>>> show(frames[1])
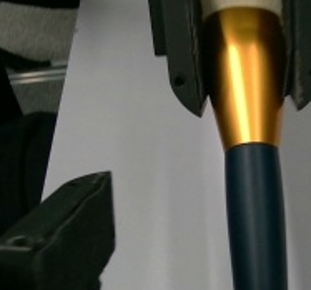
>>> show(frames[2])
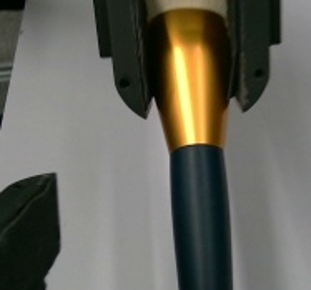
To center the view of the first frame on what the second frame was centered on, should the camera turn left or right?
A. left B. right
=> B. right
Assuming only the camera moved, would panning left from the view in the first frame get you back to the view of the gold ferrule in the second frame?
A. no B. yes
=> A. no
